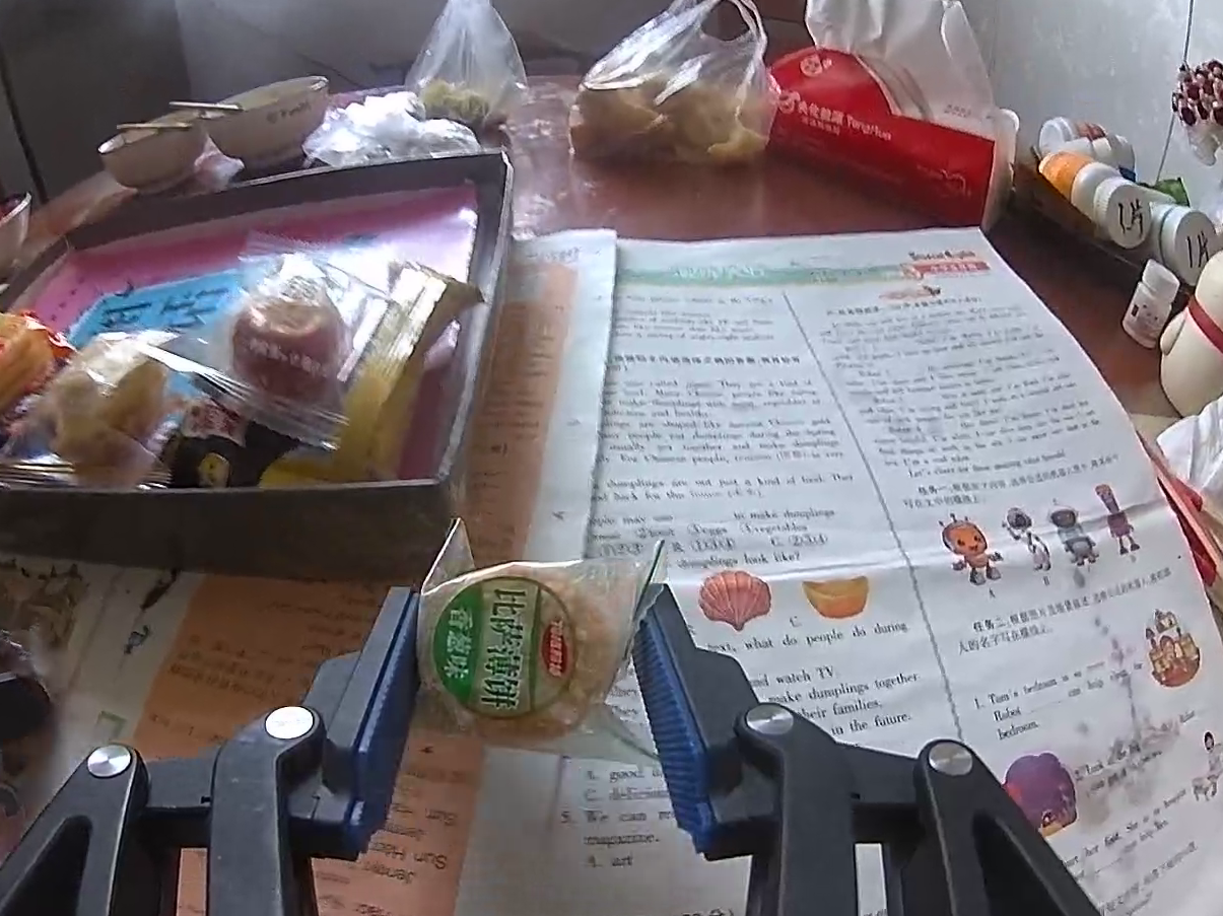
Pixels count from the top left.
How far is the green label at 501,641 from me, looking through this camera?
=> Estimated at 105 millimeters.
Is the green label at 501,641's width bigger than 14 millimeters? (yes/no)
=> Yes.
